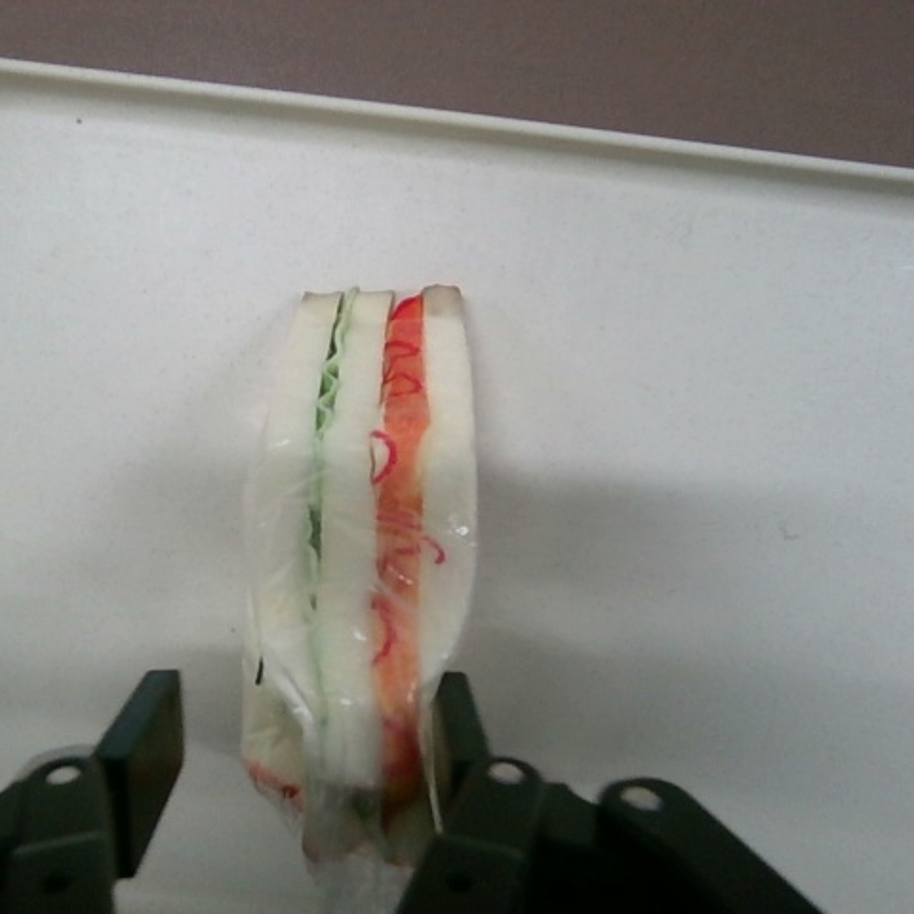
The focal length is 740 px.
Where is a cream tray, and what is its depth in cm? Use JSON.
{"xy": [37, 288], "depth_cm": 21.8}
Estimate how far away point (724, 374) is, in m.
0.221
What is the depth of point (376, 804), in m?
0.144
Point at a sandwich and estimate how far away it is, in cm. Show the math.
Pixel: (360, 553)
Edges: (250, 571), (473, 577)
Apparent size = √((473 - 250)² + (577 - 571)²) = 223 px
Physical size ≈ 4.6 cm
Depth = focal length × physical size / apparent size = 740 × 4.6 / 223 = 15.3 cm
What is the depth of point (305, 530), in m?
0.151
